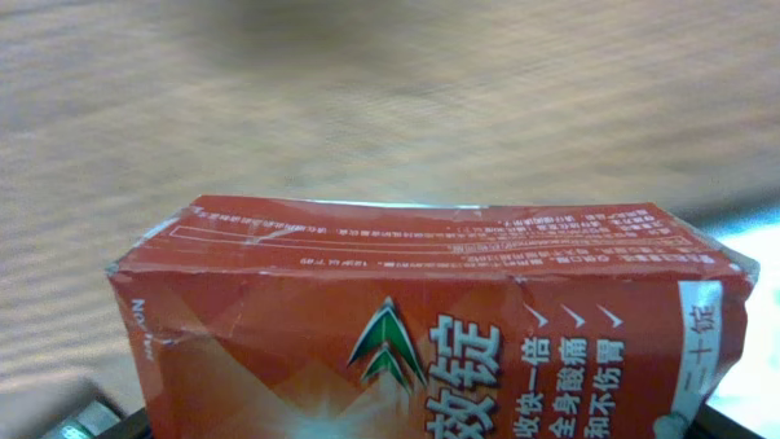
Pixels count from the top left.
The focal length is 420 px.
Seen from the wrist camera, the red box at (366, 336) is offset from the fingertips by 0.5 cm left.
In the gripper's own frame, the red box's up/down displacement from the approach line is 3.6 cm up.
